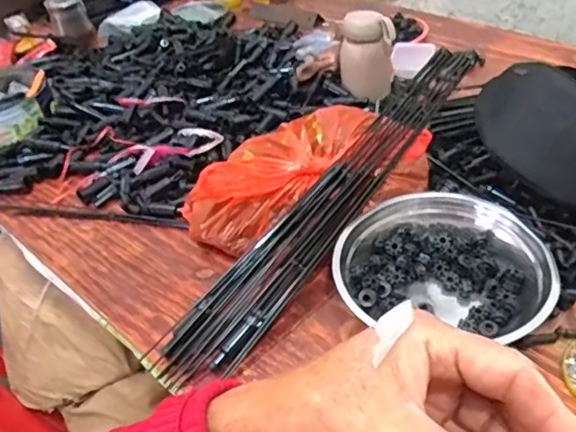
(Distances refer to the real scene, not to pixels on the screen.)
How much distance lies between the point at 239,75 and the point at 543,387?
2.978ft

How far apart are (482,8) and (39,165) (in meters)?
1.714

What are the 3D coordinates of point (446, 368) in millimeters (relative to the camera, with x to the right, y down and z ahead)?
(66, 63, 224)

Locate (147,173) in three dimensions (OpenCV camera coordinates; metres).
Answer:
(-0.205, -0.060, 0.835)

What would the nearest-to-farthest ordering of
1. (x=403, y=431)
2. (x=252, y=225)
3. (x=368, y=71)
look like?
(x=403, y=431) < (x=252, y=225) < (x=368, y=71)

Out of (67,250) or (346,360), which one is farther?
(67,250)

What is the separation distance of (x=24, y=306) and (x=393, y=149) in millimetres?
737

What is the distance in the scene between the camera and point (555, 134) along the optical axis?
0.643 m

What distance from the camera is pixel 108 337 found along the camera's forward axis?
1.018 metres

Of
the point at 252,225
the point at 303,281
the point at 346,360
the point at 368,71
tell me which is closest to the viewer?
the point at 346,360

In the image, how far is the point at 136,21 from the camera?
1304 millimetres

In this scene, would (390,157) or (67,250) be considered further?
(67,250)

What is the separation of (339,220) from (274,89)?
14.38 inches

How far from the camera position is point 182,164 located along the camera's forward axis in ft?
2.691

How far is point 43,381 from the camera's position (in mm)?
1108

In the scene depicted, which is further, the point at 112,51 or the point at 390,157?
the point at 112,51

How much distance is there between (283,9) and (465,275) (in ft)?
3.135

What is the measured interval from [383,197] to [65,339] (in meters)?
0.688

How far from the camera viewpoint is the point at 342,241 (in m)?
0.624

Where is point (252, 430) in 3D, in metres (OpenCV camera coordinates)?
(-0.015, 0.092, 0.233)

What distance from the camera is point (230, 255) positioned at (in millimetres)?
700

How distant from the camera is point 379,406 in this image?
0.215 meters

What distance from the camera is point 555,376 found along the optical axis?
0.522 m
